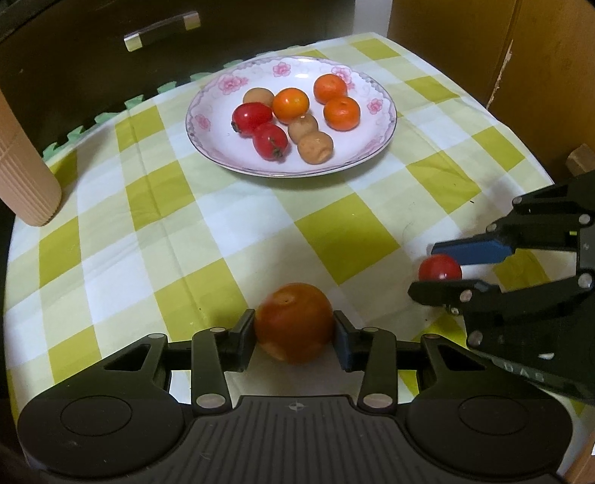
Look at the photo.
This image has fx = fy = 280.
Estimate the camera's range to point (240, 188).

The camera is 21.9 cm from point (240, 188).

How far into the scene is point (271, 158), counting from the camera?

Close to 21.5 cm.

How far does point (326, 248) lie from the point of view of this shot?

I'd say 19.6 cm.

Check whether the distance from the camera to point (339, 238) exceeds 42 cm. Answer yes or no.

no

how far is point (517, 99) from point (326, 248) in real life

Just about 70.1 cm.

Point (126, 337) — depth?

It's 15.8 cm away.

